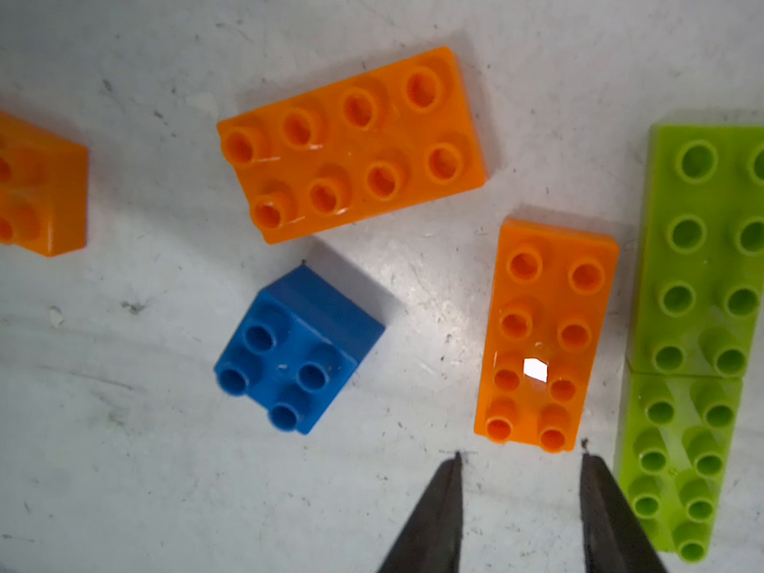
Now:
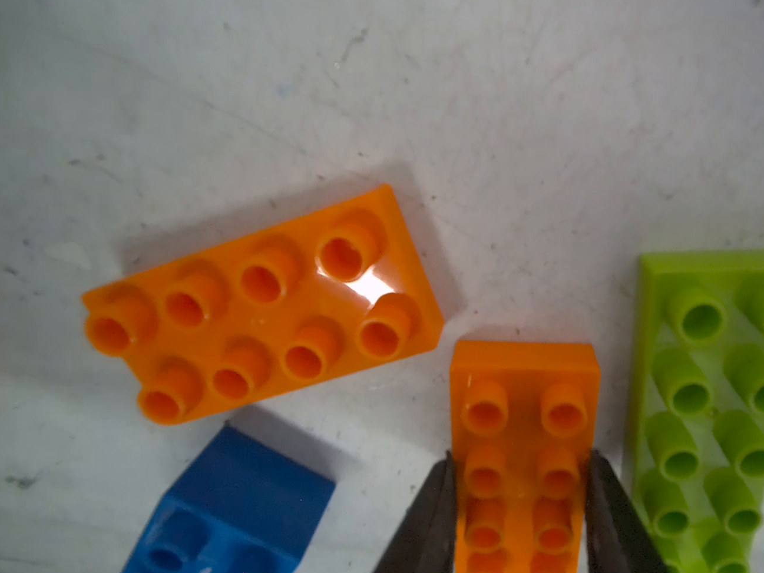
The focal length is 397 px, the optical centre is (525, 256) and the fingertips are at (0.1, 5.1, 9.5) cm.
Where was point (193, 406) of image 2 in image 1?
[292, 220]
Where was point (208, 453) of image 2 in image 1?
[289, 276]
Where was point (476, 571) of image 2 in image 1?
[493, 414]
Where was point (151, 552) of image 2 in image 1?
[249, 330]
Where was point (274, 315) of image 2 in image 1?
[359, 147]
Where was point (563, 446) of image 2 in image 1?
[582, 304]
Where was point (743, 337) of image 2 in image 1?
[731, 181]
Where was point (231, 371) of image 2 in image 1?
[324, 188]
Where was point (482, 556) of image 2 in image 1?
[500, 399]
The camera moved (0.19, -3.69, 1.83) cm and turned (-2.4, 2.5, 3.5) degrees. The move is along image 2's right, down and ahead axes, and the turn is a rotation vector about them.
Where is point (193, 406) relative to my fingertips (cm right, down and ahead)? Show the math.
Match in image 1: (292, 220)
Lens distortion: small
Corrected for the turn = (292, 220) rotated by (2.4, -2.5, -3.5) degrees = (265, 217)
Shift in y = 217 - 406 = -189 px
Pixels from centre = 217 - 256 = -39 px
Depth = (focal length × move down - pixels from centre × move ahead) / shift = (397 × (-3.69) - (-39) × 1.83) / (-189) = (-1464.93 - (-71.37)) / (-189) = -1393.56 / (-189) = 7.4 cm
Right of the camera ≈ -6.2 cm
Down from the camera ≈ 2.6 cm
Offset = (right, down, depth) - fingertips = (-6.2, 2.6, 7.4) - (0.1, 5.1, 9.5) = (-6.3, -2.5, -2.1) cm
If I closed now, would that point be between the fingertips? no
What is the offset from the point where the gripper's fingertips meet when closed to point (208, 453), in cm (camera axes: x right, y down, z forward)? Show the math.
Match in image 1: (289, 276)
Lens distortion: small
Corrected for the turn = (289, 276) rotated by (2.4, -2.5, -3.5) degrees = (267, 275)
Shift in y = 275 - 453 = -178 px
Pixels from centre = 275 - 256 = 19 px
Depth = (focal length × move down - pixels from centre × move ahead) / shift = (397 × (-3.69) - 19 × 1.83) / (-178) = (-1464.93 - 34.77) / (-178) = -1499.7 / (-178) = 8.4 cm
Right of the camera ≈ -6.7 cm
Down from the camera ≈ 3.9 cm
Offset = (right, down, depth) - fingertips = (-6.7, 3.9, 8.4) - (0.1, 5.1, 9.5) = (-6.8, -1.2, -1.1) cm
If I closed now, would that point be between the fingertips? no
